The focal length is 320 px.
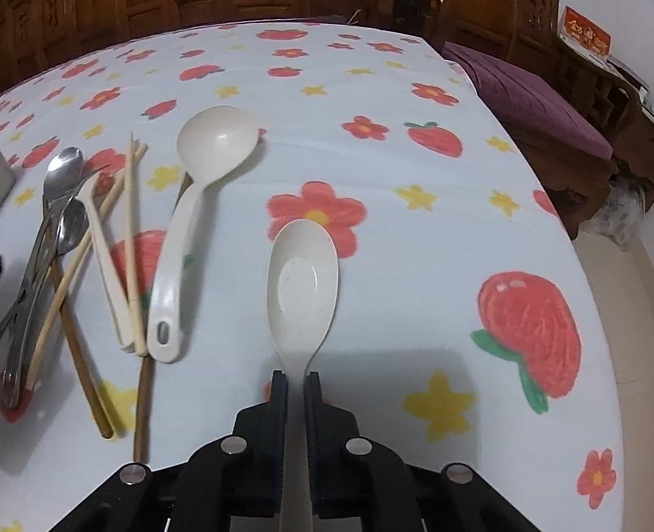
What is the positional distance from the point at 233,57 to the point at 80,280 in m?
0.338

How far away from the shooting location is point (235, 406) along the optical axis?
117 millimetres

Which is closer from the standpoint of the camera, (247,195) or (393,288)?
(393,288)

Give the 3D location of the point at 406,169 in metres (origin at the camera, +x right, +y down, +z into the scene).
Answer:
(0.056, -0.068, 0.214)

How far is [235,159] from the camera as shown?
0.191 meters

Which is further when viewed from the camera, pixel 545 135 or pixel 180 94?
pixel 545 135

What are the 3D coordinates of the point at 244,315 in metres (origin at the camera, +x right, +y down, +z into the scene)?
(-0.037, 0.022, 0.141)

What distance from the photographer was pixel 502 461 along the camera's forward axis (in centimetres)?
11.1

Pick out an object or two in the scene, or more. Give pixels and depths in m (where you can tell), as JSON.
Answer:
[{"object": "floor", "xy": [633, 316]}, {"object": "thin cream spoon", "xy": [104, 259], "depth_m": 0.144}, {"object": "cream ladle", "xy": [191, 201], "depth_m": 0.155}, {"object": "cream rice spoon", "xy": [302, 285], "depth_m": 0.151}]

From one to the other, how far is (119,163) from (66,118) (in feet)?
0.599

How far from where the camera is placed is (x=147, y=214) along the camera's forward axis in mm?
172

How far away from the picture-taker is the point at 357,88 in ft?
0.946

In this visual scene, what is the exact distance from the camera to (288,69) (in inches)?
12.18

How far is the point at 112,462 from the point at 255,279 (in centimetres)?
10.9

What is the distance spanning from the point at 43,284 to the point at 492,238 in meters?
0.278

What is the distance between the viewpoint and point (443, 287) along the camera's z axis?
0.525 feet

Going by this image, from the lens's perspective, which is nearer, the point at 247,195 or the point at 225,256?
the point at 225,256

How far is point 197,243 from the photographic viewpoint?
162mm
